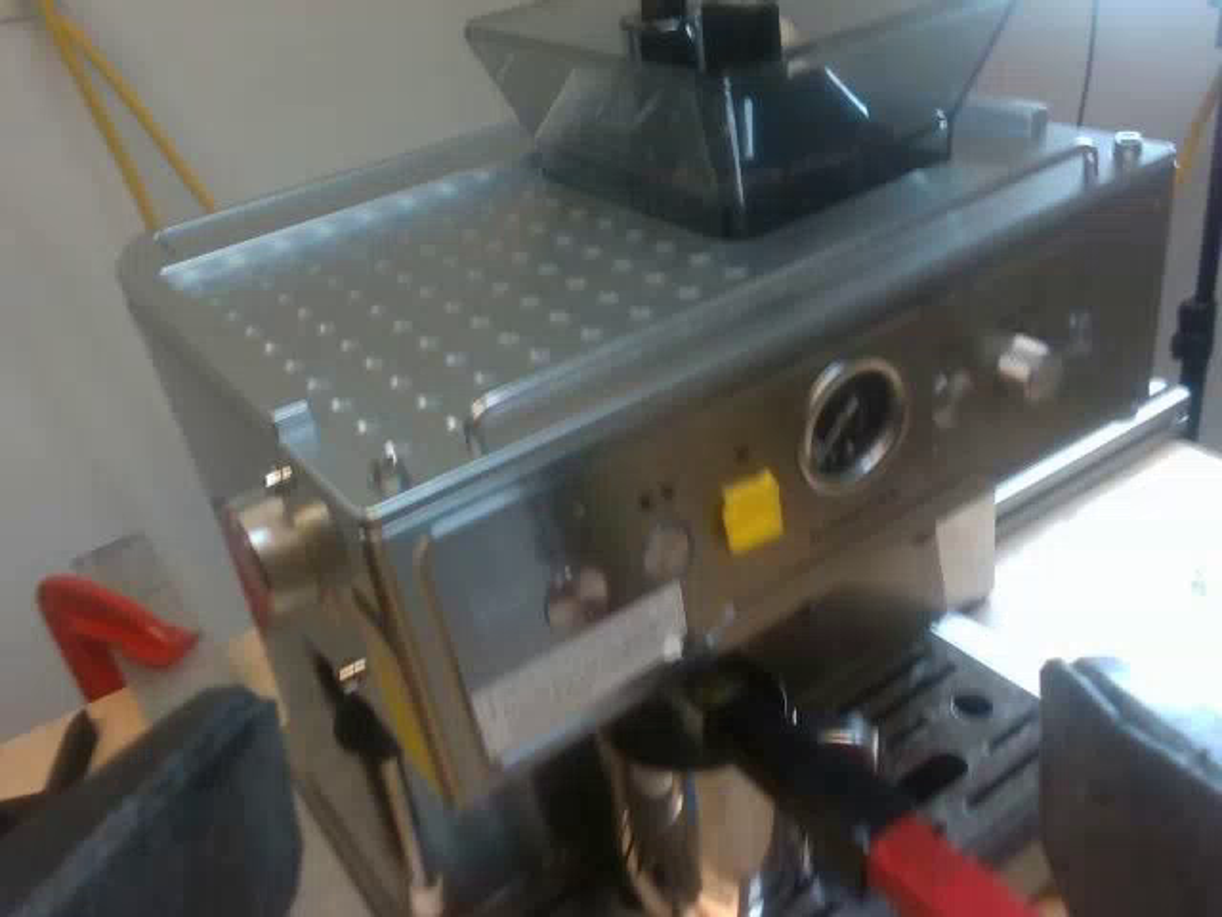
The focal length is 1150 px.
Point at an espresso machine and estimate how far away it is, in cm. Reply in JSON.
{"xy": [617, 392], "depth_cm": 30.1}
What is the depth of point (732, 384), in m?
0.316
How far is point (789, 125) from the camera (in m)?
0.367
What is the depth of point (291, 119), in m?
0.840
